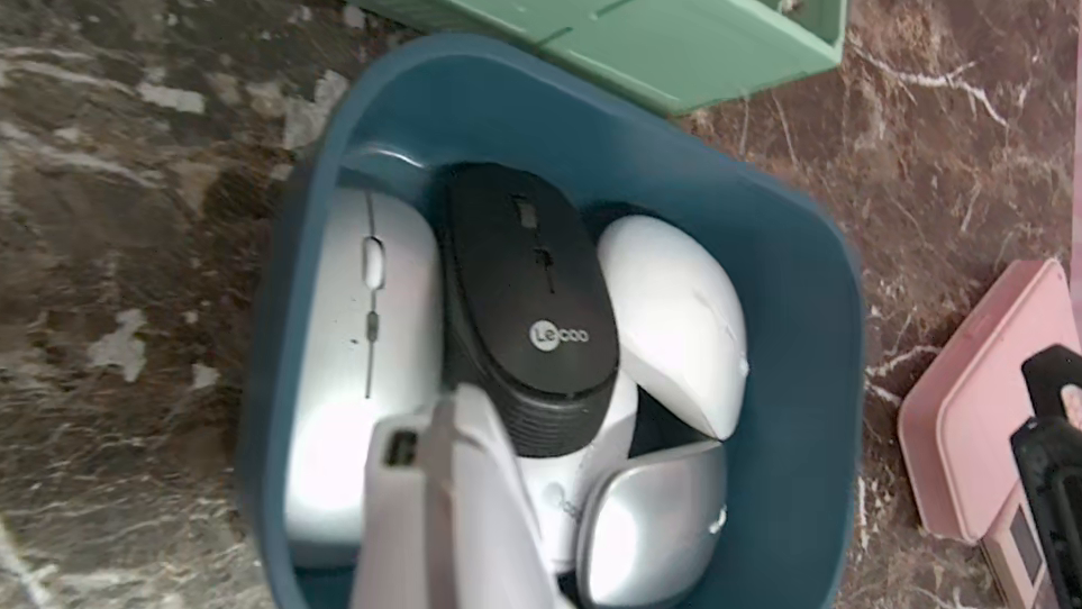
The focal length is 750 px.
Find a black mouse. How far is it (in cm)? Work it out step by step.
Pixel: (529, 320)
Endpoints: (524, 172), (535, 458)
Span in pixels = √((535 − 524)² + (458 − 172)²) = 286 px
Physical span ≈ 9.5 cm
Depth = focal length × physical span ÷ span in pixels = 750 × 9.5 ÷ 286 = 24.9 cm
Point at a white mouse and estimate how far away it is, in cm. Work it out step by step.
Pixel: (672, 292)
Endpoints: (657, 221), (700, 431)
Span in pixels = √((700 − 657)² + (431 − 221)²) = 214 px
Physical span ≈ 8.1 cm
Depth = focal length × physical span ÷ span in pixels = 750 × 8.1 ÷ 214 = 28.4 cm
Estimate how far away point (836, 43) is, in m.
0.260
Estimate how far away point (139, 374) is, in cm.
21.4
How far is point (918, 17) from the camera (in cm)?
47.2
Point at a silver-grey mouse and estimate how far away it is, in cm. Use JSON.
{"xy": [656, 508], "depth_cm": 27.1}
